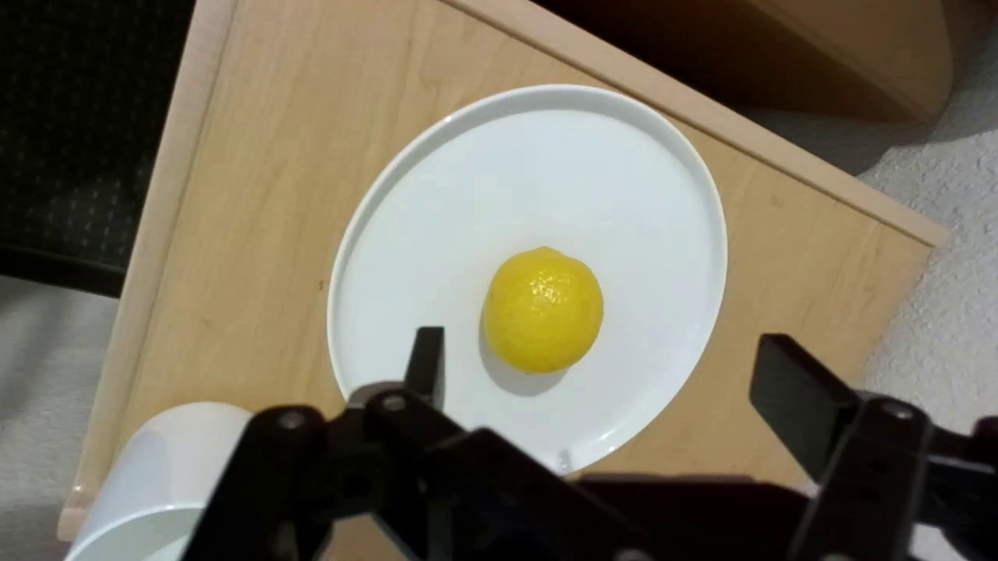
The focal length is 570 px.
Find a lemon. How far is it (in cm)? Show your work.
Pixel: (542, 312)
Opposite edges: (518, 368), (567, 256)
Span in the image = √((567 - 518)² + (368 - 256)²) = 122 px
True span ≈ 6.9 cm
Depth = focal length × true span / span in the image = 570 × 6.9 / 122 = 32.2 cm
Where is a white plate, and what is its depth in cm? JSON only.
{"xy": [556, 166], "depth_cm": 33.0}
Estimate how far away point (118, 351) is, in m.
0.310
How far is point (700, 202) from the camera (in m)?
0.363
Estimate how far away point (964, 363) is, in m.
0.484
